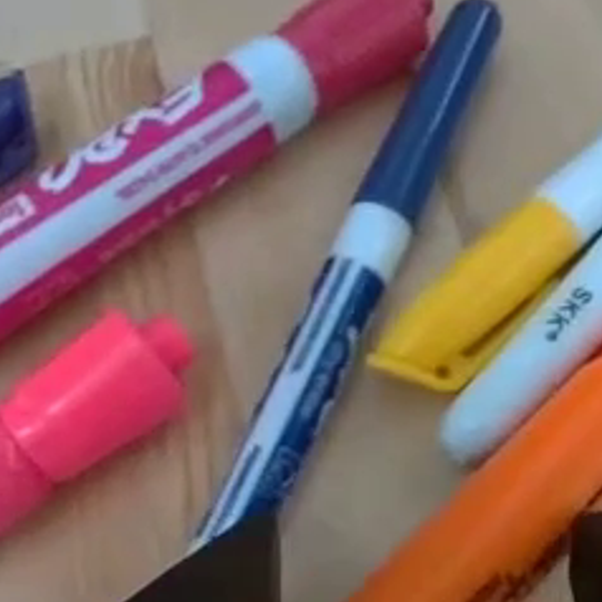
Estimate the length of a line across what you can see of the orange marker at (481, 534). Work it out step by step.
Physical size ~ 1.5 cm
Endpoints: (450, 504), (533, 585)
Size in the image = sqrt((533 - 450)**2 + (585 - 504)**2) = 116 px
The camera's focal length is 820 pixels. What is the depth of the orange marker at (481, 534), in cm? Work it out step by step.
Distance = focal length * physical size / size in the image = 820 * 1.5 / 116 = 10.6 cm
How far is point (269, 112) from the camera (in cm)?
13.6
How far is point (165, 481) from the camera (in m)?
0.129
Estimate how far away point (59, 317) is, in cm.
13.9
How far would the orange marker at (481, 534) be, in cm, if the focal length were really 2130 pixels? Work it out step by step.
Distance = focal length * physical size / size in the image = 2130 * 1.5 / 116 = 27.5 cm
